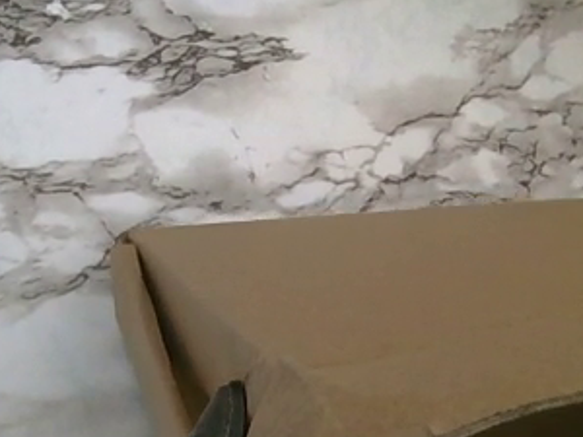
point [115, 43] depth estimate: 28.3 centimeters
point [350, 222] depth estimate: 26.7 centimeters
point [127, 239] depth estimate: 24.0 centimeters
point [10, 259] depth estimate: 23.6 centimeters
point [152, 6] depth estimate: 29.6 centimeters
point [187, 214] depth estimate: 26.3 centimeters
